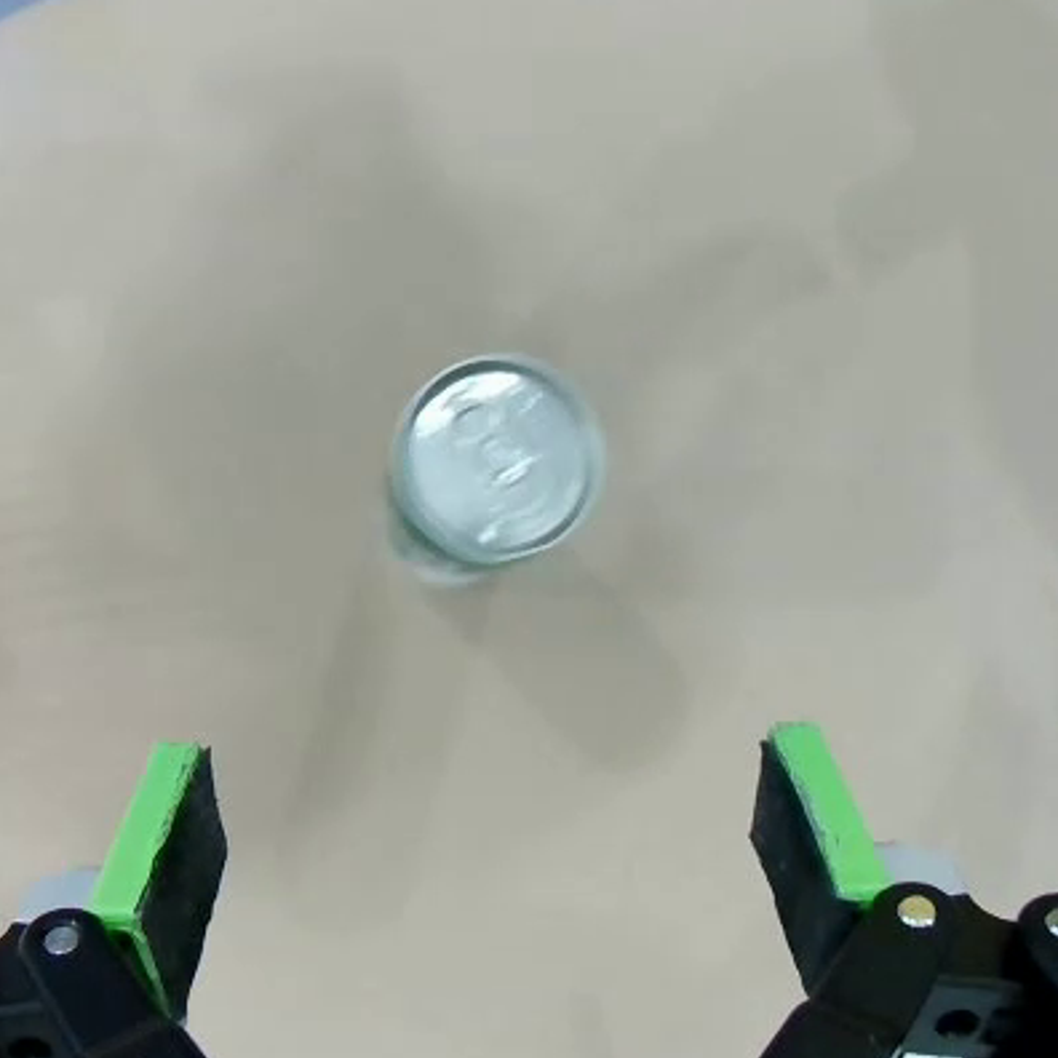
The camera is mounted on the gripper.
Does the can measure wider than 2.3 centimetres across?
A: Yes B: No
A
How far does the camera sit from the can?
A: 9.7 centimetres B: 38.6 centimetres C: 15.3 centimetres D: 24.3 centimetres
D
